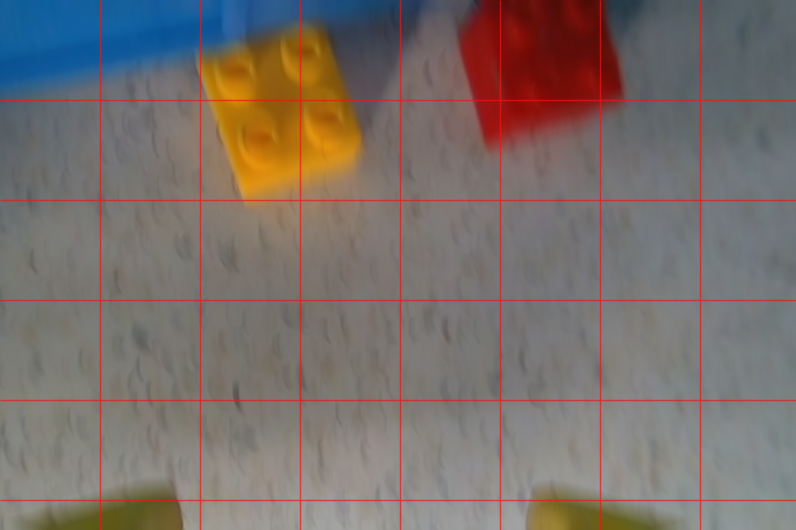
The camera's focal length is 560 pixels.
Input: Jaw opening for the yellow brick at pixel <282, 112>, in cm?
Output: 3.1 centimeters
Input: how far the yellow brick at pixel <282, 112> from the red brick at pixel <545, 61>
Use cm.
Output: 6.6 centimeters
